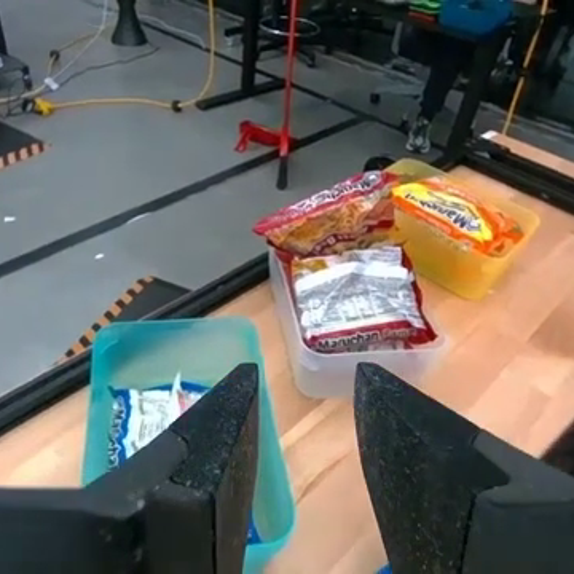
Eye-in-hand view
Question: How much lateral travel brings the tool tip in line with the translucent green plastic bin at pixel (147, 349) (centimetres)?
Answer: Left by 10.2 centimeters.

Question: Is the target, the orange plastic noodle packet at pixel (338, 220), left or right of where the fingers are?
Answer: Right.

Question: Robot self-check: advance 10 centimeters in gripper direction; still short of the translucent green plastic bin at pixel (147, 349)? Write 1 for yes and 0 for no.
Answer: 1

Question: What forward advance puts the fingertips level with the orange plastic noodle packet at pixel (338, 220) (centimetres)?
Answer: ~36.5 centimeters.

